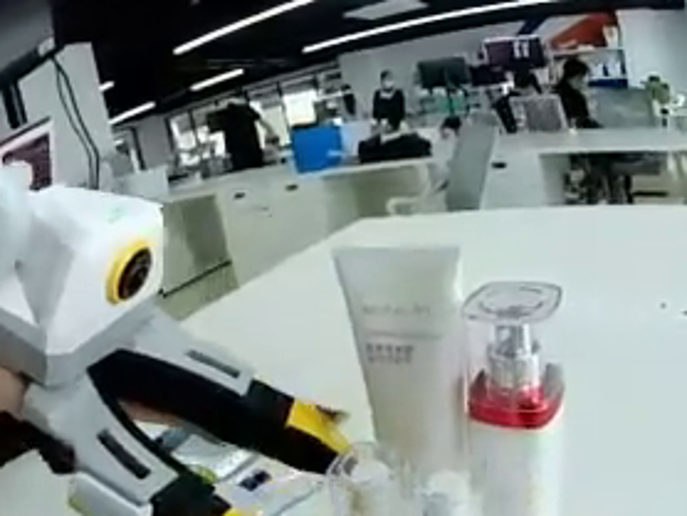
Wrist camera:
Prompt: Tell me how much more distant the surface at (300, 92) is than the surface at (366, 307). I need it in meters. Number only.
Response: 5.61

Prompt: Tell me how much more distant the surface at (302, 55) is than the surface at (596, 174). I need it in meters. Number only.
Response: 2.71

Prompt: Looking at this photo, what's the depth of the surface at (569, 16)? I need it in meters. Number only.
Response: 5.35

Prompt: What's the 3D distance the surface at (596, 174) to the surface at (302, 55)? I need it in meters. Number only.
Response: 3.84

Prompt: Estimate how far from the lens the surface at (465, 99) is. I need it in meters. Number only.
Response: 5.36

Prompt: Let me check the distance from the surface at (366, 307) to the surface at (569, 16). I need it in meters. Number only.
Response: 6.51

